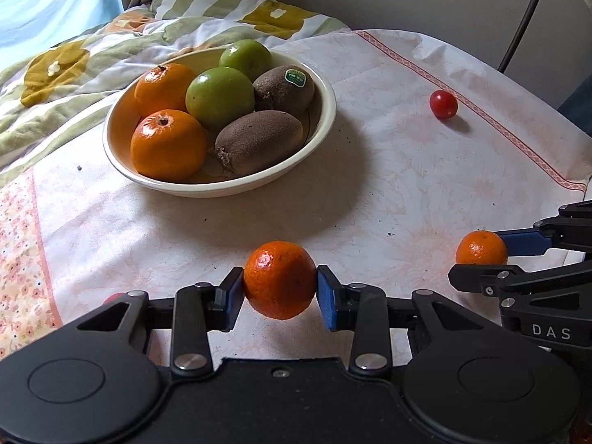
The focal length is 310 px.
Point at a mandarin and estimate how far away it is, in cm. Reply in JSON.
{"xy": [280, 280], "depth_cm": 13.0}
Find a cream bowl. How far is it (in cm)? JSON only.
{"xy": [325, 127], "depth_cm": 21.6}
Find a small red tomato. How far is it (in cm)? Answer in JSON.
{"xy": [444, 104], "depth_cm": 27.1}
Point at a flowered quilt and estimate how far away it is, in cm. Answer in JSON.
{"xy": [32, 84], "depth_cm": 62.2}
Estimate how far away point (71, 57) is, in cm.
64.0
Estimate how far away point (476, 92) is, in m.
0.310
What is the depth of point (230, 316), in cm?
10.7
